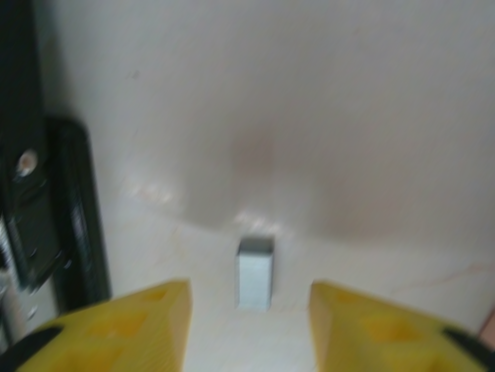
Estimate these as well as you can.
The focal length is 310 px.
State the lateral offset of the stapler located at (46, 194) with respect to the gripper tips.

0.062 m left

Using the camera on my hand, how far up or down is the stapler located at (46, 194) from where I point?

0.028 m up

